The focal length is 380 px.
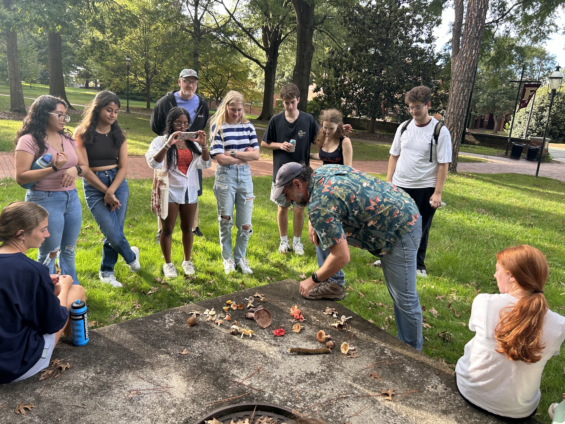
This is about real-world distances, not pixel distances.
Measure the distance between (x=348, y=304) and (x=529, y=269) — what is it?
246 cm

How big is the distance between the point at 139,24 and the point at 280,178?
71.0 ft

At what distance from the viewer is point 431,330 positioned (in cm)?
403

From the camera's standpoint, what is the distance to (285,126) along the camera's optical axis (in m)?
5.32

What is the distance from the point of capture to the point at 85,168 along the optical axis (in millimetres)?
3855

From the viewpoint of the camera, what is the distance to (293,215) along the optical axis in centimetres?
684

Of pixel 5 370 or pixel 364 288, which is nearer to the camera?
pixel 5 370

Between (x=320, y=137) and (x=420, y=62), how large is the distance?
74.2ft

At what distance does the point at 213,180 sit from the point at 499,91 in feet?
154

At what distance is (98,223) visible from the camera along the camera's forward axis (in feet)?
13.6

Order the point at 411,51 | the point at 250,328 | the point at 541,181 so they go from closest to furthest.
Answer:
the point at 250,328, the point at 541,181, the point at 411,51

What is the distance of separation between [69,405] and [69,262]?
1.93 m

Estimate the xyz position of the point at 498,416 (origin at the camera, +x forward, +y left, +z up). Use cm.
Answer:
(235, -132, -125)

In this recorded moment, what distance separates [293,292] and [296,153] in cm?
219

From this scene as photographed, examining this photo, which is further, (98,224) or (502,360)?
(98,224)

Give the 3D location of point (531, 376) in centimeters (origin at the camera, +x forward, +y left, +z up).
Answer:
(222, -144, -95)

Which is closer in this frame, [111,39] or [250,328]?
[250,328]

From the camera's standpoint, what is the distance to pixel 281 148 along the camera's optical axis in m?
5.22

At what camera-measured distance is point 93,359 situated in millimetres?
2686

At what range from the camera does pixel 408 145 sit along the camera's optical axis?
4961 mm

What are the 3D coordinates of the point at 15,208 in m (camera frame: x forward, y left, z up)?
(2.55, 1.77, 0.02)

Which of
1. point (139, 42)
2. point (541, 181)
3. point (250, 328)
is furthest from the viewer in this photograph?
point (139, 42)

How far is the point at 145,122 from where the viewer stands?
23.2 metres
